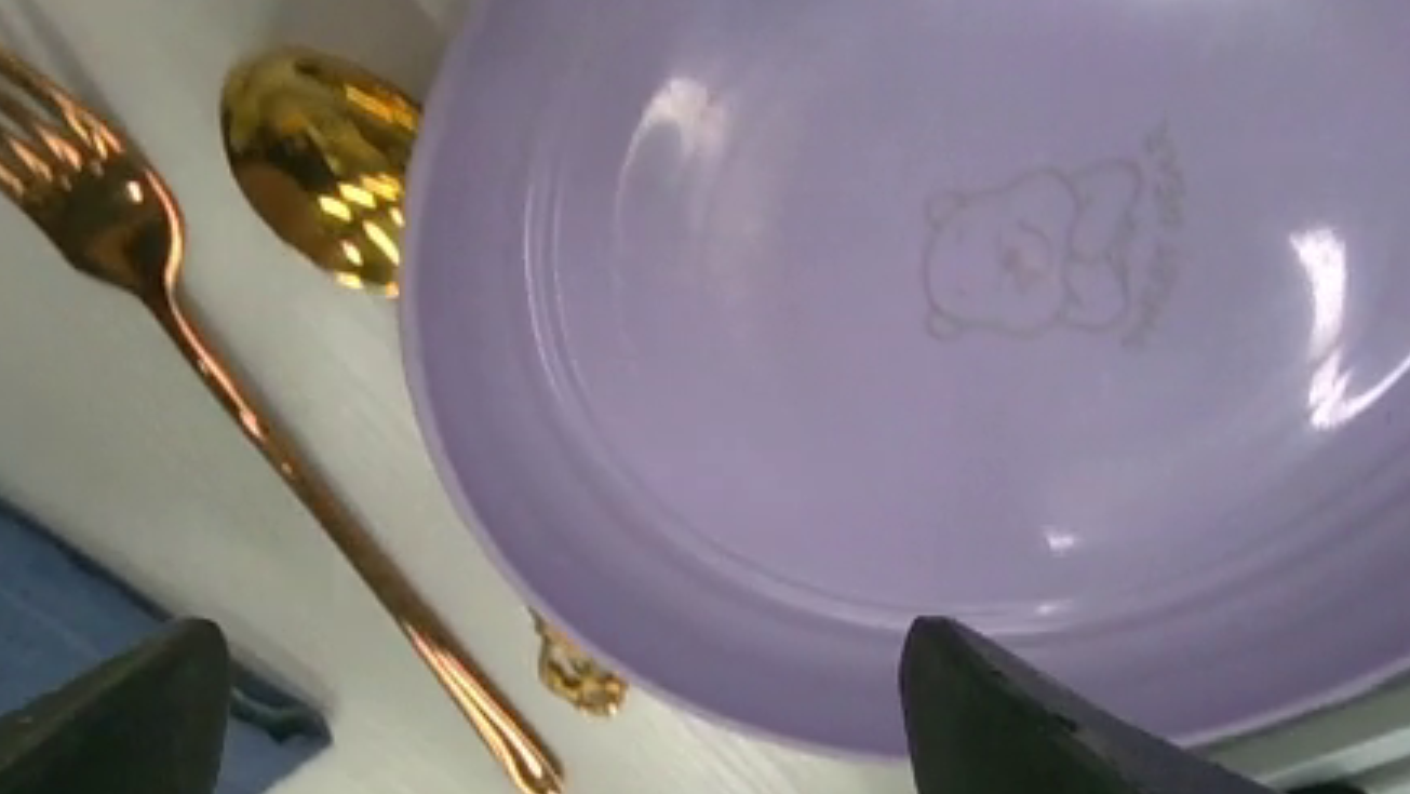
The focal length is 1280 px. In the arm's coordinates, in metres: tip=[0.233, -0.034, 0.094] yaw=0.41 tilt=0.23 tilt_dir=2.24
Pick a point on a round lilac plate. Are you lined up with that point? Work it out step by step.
Round lilac plate: at (1022, 160)
Where the gripper would land: (597, 289)
Error right in the image ≈ 0.065 m
Error up in the image ≈ 0.025 m
Image right, in the arm's axes = (cos(yaw), sin(yaw)) = (cos(0.41), sin(0.41)) = (0.917, 0.399)
Image up, in the arm's axes = (-sin(yaw), cos(yaw)) = (-0.399, 0.917)
Move = error right × image right + error up × image up = 0.065 × (0.917, 0.399) + 0.025 × (-0.399, 0.917) = (0.050, 0.049) m
New position = tip + move = (0.233, -0.034) + (0.050, 0.049) = (0.283, 0.015) m
Distance to move = √(0.050² + 0.049²) = 0.070 m
Lined up (within 0.02 m)? 0.070 ≥ 0.02, so no
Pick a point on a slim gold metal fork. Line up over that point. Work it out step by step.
Slim gold metal fork: at (56, 157)
Where the gripper would land: (597, 289)
Error right in the image ≈ -0.086 m
Error up in the image ≈ 0.022 m
Image right, in the arm's axes = (cos(yaw), sin(yaw)) = (cos(0.41), sin(0.41)) = (0.917, 0.399)
Image up, in the arm's axes = (-sin(yaw), cos(yaw)) = (-0.399, 0.917)
Move = error right × image right + error up × image up = -0.086 × (0.917, 0.399) + 0.022 × (-0.399, 0.917) = (-0.088, -0.014) m
New position = tip + move = (0.233, -0.034) + (-0.088, -0.014) = (0.145, -0.048) m
Distance to move = √((-0.088)² + (-0.014)²) = 0.089 m
Lined up already (within 0.02 m)? 0.089 ≥ 0.02, so no
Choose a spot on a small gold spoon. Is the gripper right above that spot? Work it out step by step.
Small gold spoon: at (316, 128)
Where the gripper would land: (597, 289)
Error right in the image ≈ -0.039 m
Error up in the image ≈ 0.036 m
Image right, in the arm's axes = (cos(yaw), sin(yaw)) = (cos(0.41), sin(0.41)) = (0.917, 0.399)
Image up, in the arm's axes = (-sin(yaw), cos(yaw)) = (-0.399, 0.917)
Move = error right × image right + error up × image up = -0.039 × (0.917, 0.399) + 0.036 × (-0.399, 0.917) = (-0.050, 0.017) m
New position = tip + move = (0.233, -0.034) + (-0.050, 0.017) = (0.183, -0.017) m
Distance to move = √((-0.050)² + 0.017²) = 0.053 m
Lined up (within 0.02 m)? 0.053 ≥ 0.02, so no
